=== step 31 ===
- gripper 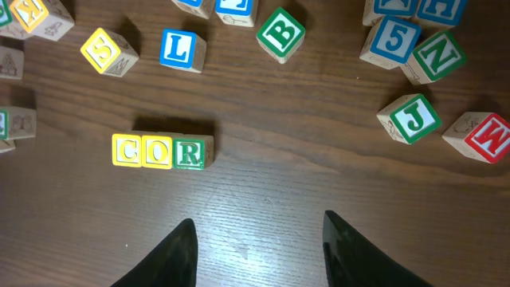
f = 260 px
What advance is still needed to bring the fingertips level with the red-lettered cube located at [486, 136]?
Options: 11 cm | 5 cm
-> 11 cm
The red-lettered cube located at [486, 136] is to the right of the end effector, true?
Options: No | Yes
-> Yes
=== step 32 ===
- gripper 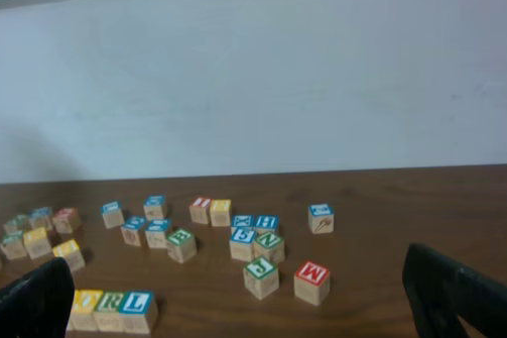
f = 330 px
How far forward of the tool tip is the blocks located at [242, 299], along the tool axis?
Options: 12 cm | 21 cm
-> 21 cm
